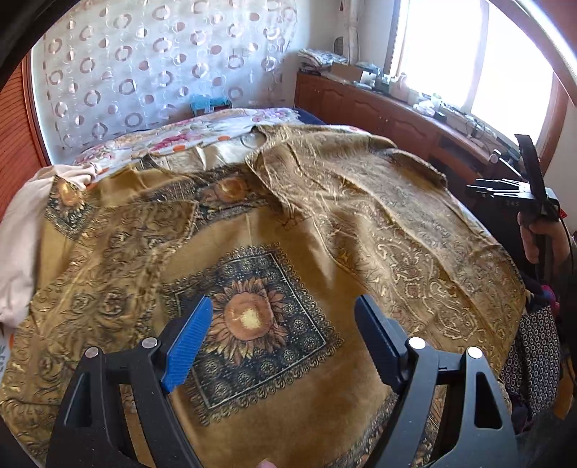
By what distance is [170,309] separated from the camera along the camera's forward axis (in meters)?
0.128

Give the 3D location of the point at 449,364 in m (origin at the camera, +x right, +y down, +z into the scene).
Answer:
(0.060, 0.044, 0.055)

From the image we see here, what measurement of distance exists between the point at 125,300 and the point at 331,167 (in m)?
0.262

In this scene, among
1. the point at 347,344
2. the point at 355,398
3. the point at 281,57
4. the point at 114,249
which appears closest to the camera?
the point at 355,398

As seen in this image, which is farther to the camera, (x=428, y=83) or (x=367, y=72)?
(x=367, y=72)

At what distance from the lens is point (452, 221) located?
23.0cm

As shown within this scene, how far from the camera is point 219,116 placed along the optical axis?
109.3 cm

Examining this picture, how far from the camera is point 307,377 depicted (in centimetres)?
11.3

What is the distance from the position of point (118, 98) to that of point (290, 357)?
199.4 cm

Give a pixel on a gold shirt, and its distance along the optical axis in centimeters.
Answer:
(288, 230), 18.4 centimeters

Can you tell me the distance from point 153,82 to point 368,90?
162.6 cm

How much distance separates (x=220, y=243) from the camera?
0.168 meters

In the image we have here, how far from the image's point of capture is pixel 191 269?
0.150m

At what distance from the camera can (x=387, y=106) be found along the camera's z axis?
1127 mm

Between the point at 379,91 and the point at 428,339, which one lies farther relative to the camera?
the point at 379,91

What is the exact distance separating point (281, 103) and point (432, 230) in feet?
6.808

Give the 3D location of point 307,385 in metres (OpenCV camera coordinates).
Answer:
(0.014, 0.082, 0.109)

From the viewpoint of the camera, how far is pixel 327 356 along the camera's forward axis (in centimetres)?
12.2
